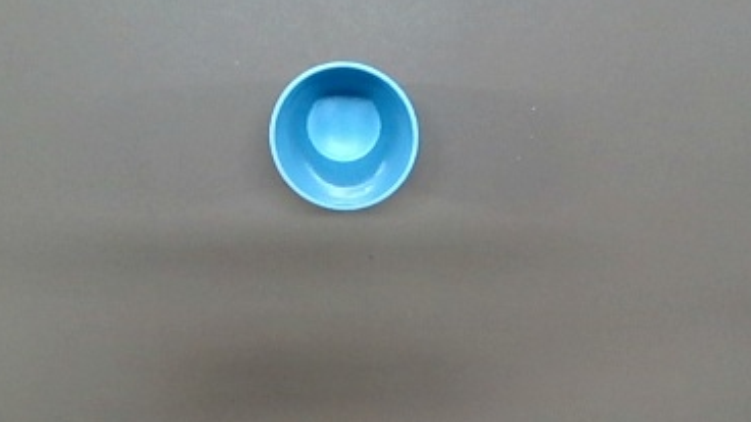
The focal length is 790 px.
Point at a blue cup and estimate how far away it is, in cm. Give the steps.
Position in the image: (345, 129)
Endpoints: (292, 188), (396, 84)
Span in pixels = sqrt((396 - 292)^2 + (188 - 84)^2) = 147 px
Real span ≈ 9.0 cm
Depth = focal length * real span / span in pixels = 790 * 9.0 / 147 = 48.4 cm
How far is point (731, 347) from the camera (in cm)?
56.4
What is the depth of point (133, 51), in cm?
50.3
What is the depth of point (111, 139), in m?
0.52
